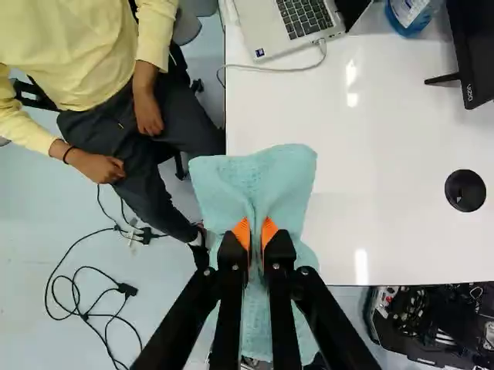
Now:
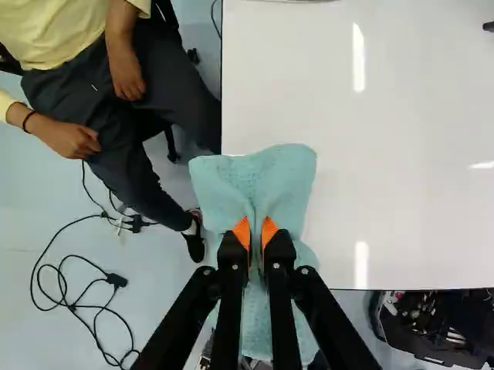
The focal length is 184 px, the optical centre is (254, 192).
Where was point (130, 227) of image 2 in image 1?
[141, 239]
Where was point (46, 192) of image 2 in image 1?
[63, 207]
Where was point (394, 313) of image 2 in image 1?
[386, 316]
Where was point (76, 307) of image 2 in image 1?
[89, 315]
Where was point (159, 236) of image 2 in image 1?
[167, 247]
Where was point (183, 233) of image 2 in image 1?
[189, 244]
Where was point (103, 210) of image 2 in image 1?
[116, 224]
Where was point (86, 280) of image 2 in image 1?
[99, 290]
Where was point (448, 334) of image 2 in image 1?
[437, 335]
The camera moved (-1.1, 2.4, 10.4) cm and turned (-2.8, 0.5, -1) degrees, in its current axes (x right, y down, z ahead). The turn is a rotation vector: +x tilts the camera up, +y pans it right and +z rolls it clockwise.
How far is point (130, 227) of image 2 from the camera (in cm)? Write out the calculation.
In image 1: (141, 239)
Lens distortion: small
With the camera's turn undone = (141, 239) rotated by (2.8, -0.5, 1) degrees = (139, 228)
Shift in x = 139 - 130 = 9 px, too small to triangulate
Depth by eye ≈ 111.5 cm
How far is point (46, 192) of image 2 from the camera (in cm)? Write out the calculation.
In image 1: (63, 207)
Lens distortion: too large to triangulate
Depth by eye ≈ 118.3 cm
